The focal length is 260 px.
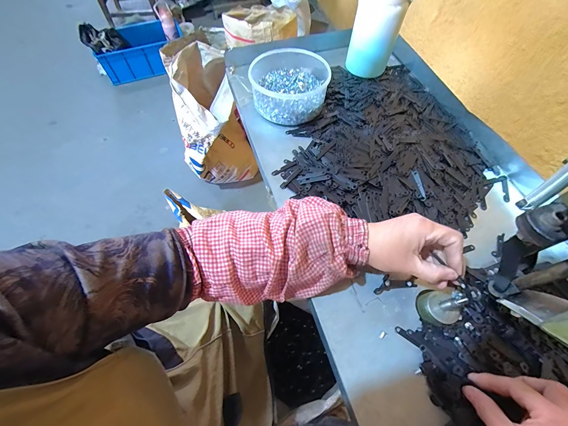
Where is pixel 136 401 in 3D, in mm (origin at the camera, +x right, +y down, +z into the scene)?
(-138, 177, 241)

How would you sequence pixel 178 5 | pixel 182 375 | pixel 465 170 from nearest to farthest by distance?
1. pixel 182 375
2. pixel 465 170
3. pixel 178 5

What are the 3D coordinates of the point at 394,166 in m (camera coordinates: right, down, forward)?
(0.182, -0.077, 0.424)

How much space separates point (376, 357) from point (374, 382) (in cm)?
2.5

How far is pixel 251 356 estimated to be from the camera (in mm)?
538

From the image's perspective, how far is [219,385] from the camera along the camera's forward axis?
42.8 centimetres

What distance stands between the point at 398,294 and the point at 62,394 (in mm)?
353

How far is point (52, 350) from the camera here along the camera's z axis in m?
0.19

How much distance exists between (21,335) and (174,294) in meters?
0.13

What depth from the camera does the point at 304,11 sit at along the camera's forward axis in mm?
1864

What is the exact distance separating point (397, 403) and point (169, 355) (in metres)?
0.34

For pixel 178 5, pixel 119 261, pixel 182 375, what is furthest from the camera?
pixel 178 5

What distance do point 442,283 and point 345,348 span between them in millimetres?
140

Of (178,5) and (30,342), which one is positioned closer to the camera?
(30,342)

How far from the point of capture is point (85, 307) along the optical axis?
0.685 ft

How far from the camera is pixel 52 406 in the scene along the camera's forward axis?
17.7 cm

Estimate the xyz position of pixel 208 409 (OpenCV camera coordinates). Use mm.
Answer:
(-112, 290, 380)

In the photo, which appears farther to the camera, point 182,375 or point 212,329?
point 212,329

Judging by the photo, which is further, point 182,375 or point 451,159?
point 451,159

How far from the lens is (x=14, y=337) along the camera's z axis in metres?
0.16

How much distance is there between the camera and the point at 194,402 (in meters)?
0.37

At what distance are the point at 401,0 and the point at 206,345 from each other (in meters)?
0.70

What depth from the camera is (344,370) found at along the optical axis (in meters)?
0.30
